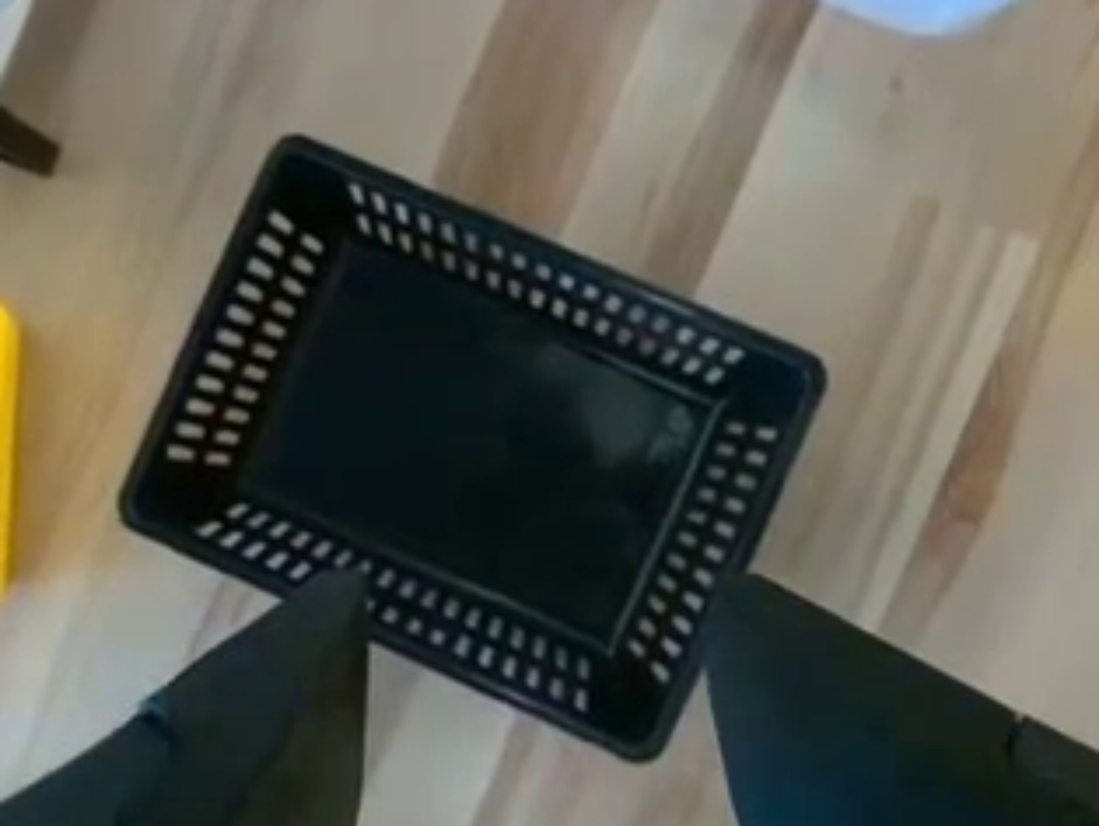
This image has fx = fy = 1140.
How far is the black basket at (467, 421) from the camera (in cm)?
33.1
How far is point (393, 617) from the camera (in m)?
0.337
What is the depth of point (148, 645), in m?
0.364
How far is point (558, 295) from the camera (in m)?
0.317
